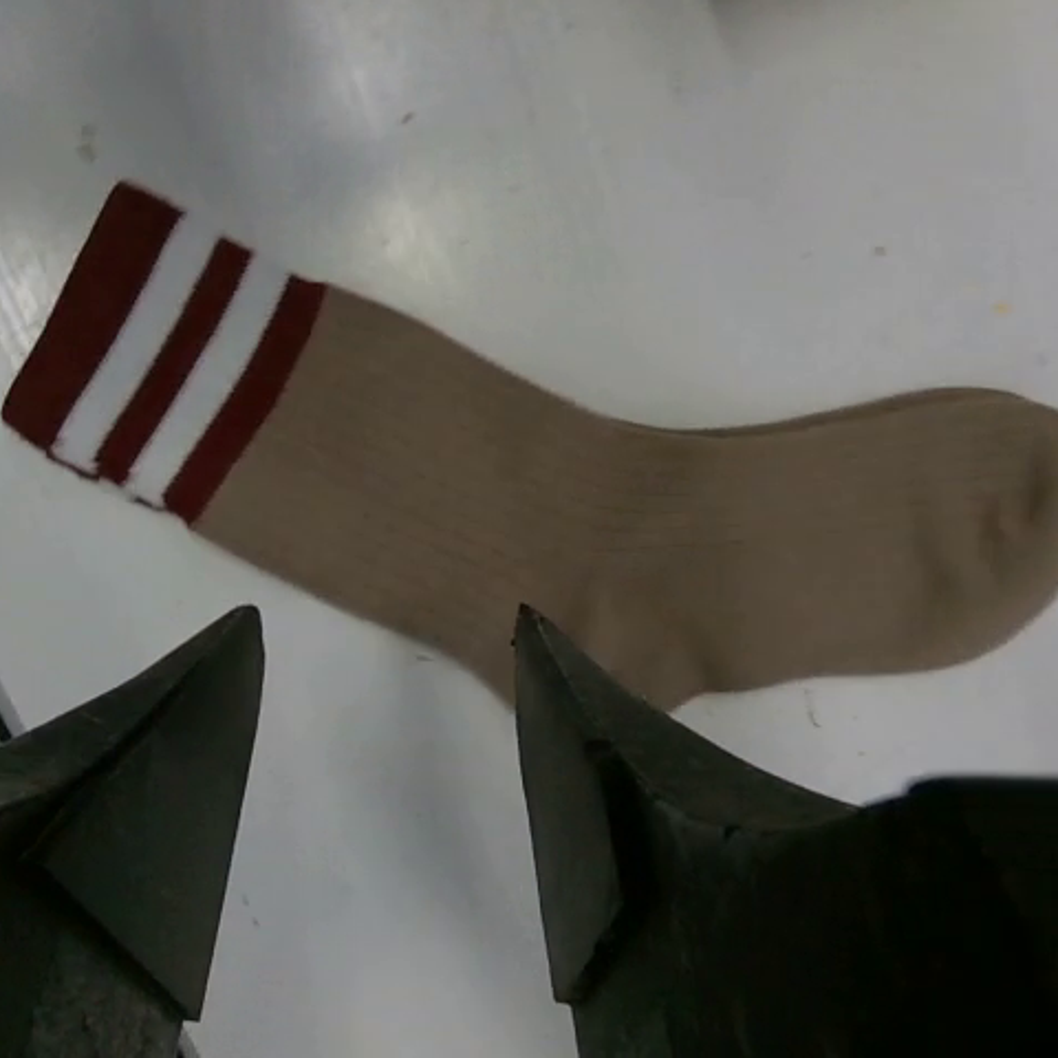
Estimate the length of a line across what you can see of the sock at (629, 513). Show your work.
Physical size ~ 30.0 cm
Edges: (24, 371), (1036, 610)
Size in pixels = sqrt((1036 - 24)**2 + (610 - 371)**2) = 1040 px
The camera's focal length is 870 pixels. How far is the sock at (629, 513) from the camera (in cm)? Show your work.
Distance = focal length * physical size / size in pixels = 870 * 30.0 / 1040 = 25.1 cm
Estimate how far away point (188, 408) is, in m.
0.231
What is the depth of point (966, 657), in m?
0.265
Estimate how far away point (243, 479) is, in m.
0.234
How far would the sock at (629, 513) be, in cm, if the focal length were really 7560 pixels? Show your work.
Distance = focal length * physical size / size in pixels = 7560 * 30.0 / 1040 = 218.1 cm
